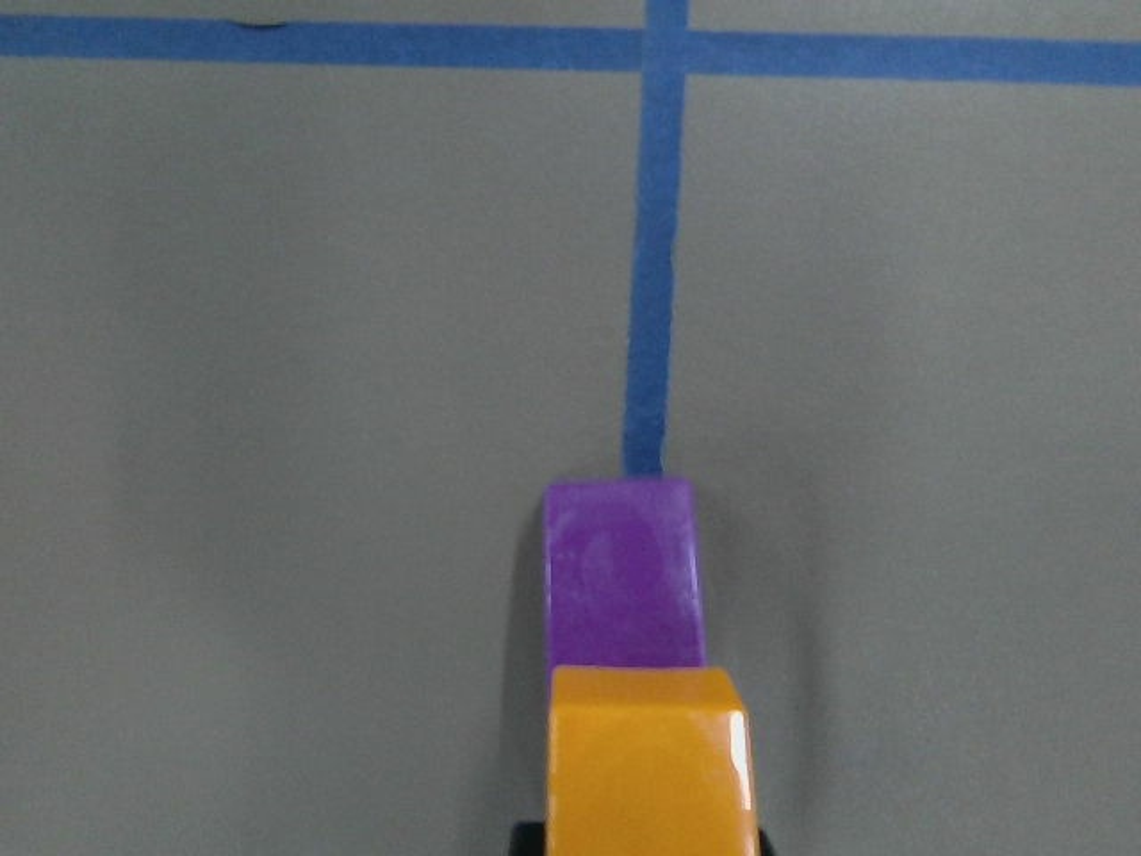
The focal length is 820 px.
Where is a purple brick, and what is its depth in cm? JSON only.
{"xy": [624, 587], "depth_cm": 17.2}
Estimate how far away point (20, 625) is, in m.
0.200
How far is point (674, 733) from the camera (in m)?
0.129
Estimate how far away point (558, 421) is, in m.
0.193
